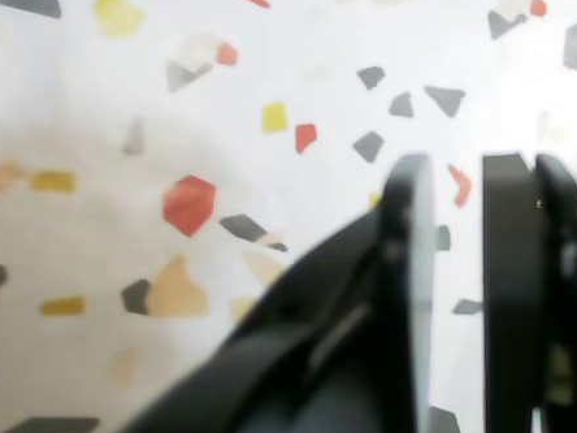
camera to pixel [122, 120] distance pls
Tell me briefly. Estimated at 193 mm.
For pixel [192, 291] and pixel [250, 386], whose distance to the camera is larger? Answer in a sentence. Pixel [192, 291] sits farther back.
What distance is pixel [115, 34] from the camera at? Tell me briefly. Close to 196 mm.
Estimate depth: pixel [152, 208]. Tell me briefly. 189 mm from the camera.
Roughly how far is pixel [131, 321] from pixel [115, 34] in the actual scene? Tell me briefly. About 72 mm, straight-line.
